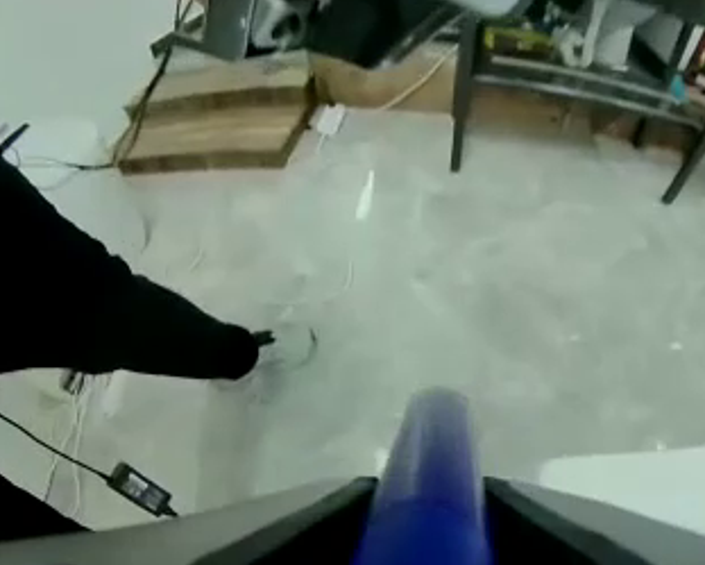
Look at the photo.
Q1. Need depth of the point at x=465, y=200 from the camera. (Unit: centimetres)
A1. 115.3cm

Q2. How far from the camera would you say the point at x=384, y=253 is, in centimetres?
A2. 106.2cm

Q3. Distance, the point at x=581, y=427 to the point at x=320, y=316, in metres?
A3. 0.750m

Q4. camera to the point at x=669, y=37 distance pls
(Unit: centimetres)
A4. 109.8cm

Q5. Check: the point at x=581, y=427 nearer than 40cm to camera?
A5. nope

